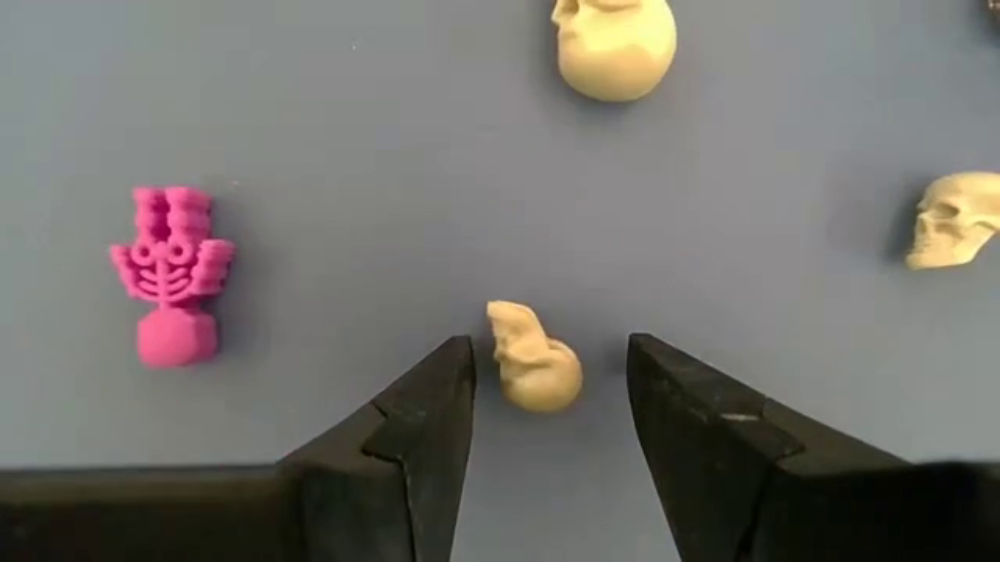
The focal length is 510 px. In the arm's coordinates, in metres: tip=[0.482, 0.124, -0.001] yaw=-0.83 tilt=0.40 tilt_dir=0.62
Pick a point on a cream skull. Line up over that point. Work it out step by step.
Cream skull: at (960, 205)
Spot straight below the gripper: (546, 367)
Error right in the image ~ 0.084 m
Error up in the image ~ 0.033 m
Image right, in the arm's axes = (cos(yaw), sin(yaw)) = (cos(-0.83), sin(-0.83)) = (0.675, -0.738)
Image up, in the arm's axes = (-sin(yaw), cos(yaw)) = (0.738, 0.675)
Move = error right * image right + error up * image up = 0.084 * (0.675, -0.738) + 0.033 * (0.738, 0.675) = (0.081, -0.040) m
Target = tip + move = (0.482, 0.124) + (0.081, -0.040) = (0.563, 0.084) m
Distance to move = sqrt(0.081**2 + (-0.040)**2) = 0.090 m
Already lined up (within 0.02 m)? 0.090 >= 0.02, so no
